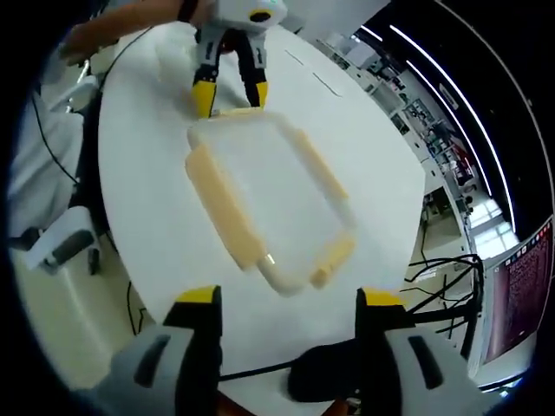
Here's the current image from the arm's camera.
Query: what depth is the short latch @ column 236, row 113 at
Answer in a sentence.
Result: That's 19.9 centimeters.
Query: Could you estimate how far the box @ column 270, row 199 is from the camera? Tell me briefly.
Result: Depth: 18.1 centimeters.
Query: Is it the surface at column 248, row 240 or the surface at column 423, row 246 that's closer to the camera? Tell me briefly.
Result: Looks like the surface at column 248, row 240.
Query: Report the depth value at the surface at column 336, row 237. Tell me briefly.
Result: 21.0 centimeters or so.
